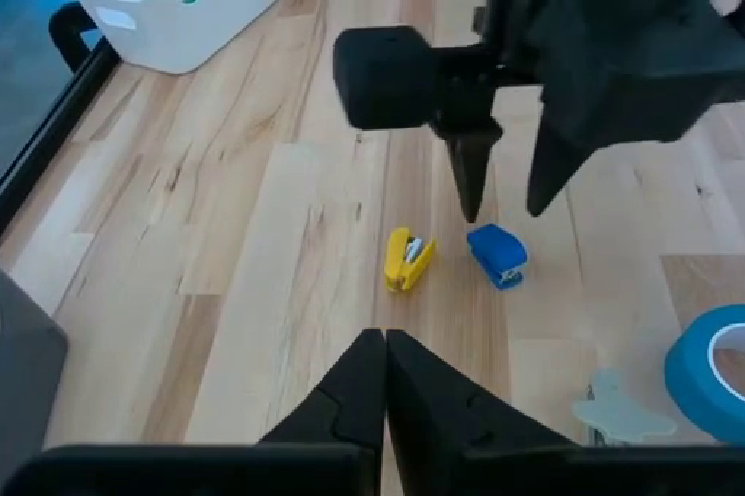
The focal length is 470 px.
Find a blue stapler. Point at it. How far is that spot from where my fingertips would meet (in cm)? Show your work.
Where the fingertips would meet: at (386, 348), depth ≈ 11.0 cm
Blue stapler: at (496, 255), depth ≈ 27.3 cm
Forward = object depth − fingertip depth = 27.3 − 11.0 = 16.3 cm
Right of the fingertips ≈ 7.9 cm
Down from the fingertips ≈ -2.5 cm
Straight-line distance = √(forward² + right² + down²) = √(16.3² + 7.9² + (-2.5)²) = 18.3 cm
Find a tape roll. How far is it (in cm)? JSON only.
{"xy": [742, 370], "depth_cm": 22.8}
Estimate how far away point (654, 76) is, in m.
0.14
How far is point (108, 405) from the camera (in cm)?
28.4
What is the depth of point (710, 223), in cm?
27.8
